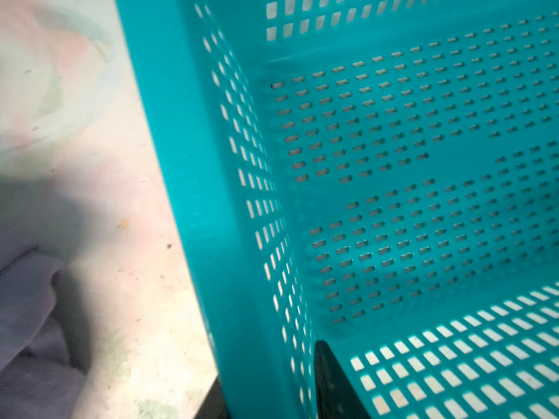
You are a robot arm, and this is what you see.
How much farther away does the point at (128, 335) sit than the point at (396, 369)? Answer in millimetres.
~27 mm
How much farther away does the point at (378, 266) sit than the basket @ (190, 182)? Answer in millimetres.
~102 mm
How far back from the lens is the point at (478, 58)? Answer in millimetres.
~167 mm
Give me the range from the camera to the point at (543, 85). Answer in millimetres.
~170 mm
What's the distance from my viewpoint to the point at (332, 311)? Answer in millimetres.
~155 mm
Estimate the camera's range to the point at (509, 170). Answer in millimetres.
~167 mm
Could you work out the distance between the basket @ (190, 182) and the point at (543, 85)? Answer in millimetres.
~247 mm
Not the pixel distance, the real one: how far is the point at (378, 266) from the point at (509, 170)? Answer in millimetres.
~113 mm
